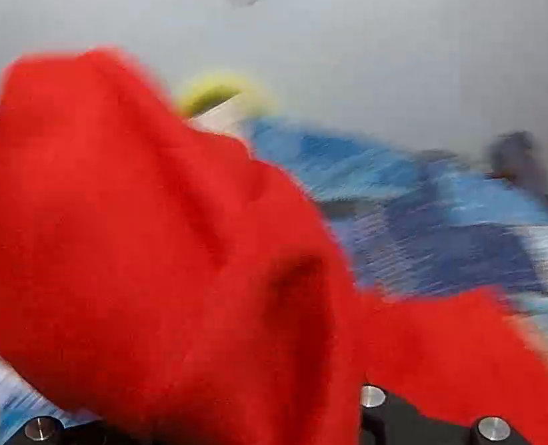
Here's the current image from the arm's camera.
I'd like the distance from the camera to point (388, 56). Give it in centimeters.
130 cm
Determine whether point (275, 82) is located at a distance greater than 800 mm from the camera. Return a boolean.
true
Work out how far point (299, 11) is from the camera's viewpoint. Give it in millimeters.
1205 mm
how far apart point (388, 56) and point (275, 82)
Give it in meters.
0.40 m
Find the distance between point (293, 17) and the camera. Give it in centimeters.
122 cm
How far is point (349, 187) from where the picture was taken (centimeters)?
59 cm
